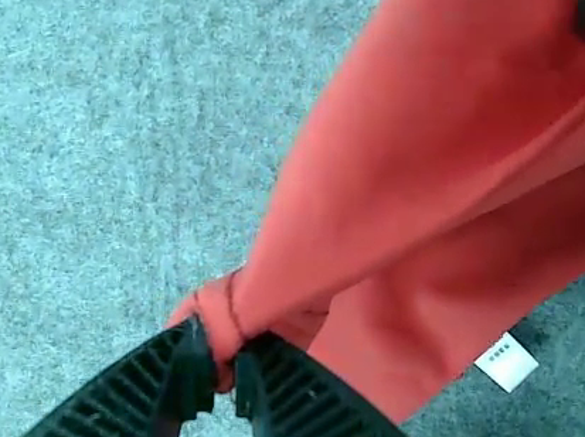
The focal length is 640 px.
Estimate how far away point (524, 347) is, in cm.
23.0
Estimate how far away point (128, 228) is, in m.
0.273
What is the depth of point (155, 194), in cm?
27.0
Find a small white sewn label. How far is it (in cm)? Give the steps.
Position in the image: (504, 364)
Edge pixels: (491, 379), (523, 347)
Span in the image = sqrt((523 - 491)**2 + (379 - 347)**2) = 45 px
Physical span ~ 1.6 cm
Distance = focal length * physical span / span in the image = 640 * 1.6 / 45 = 22.8 cm
